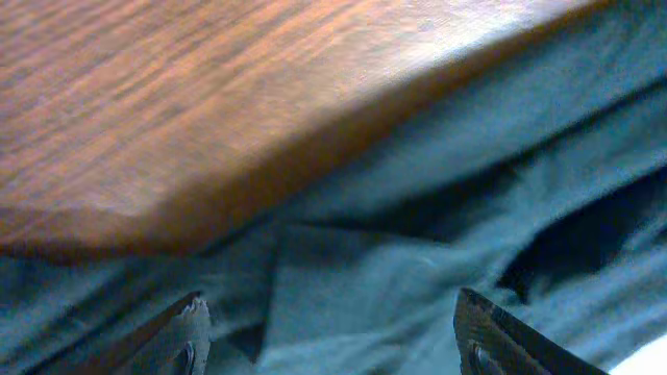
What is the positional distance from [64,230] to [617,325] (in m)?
0.309

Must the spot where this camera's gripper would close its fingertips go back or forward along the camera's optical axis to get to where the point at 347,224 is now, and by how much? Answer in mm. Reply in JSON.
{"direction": "forward", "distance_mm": 55}

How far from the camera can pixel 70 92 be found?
112 millimetres

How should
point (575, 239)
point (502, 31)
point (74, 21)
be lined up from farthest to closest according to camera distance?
point (575, 239), point (502, 31), point (74, 21)

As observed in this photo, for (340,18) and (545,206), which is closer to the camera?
(340,18)

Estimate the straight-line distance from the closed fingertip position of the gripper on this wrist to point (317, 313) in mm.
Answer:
60

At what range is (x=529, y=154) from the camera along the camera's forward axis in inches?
6.14

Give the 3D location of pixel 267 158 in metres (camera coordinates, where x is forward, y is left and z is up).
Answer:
(0.135, 0.027, 0.012)

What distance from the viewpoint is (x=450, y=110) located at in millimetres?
142

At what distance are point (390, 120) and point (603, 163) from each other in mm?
108

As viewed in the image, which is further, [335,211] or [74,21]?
[335,211]

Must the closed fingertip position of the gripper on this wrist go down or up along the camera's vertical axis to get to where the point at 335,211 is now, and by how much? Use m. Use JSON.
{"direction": "up", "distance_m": 0.023}

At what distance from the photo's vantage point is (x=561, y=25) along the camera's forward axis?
0.146 m

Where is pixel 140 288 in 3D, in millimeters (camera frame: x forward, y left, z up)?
(137, 80, -41)

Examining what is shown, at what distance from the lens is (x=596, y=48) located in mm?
148

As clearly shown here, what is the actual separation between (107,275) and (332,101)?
113 mm

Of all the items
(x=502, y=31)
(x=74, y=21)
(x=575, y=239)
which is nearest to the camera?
(x=74, y=21)

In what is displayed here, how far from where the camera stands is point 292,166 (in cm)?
13.8

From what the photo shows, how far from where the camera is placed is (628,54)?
15.0 cm

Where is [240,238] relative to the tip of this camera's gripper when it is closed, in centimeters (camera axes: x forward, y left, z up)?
(4.6, 3.9, 1.3)

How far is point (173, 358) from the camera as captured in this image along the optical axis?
0.077m

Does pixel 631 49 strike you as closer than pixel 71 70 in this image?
No

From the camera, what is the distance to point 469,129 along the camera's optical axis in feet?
0.479

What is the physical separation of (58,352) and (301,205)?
0.116m

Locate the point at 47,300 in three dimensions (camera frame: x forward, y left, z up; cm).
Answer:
(12.9, 11.1, -4.3)
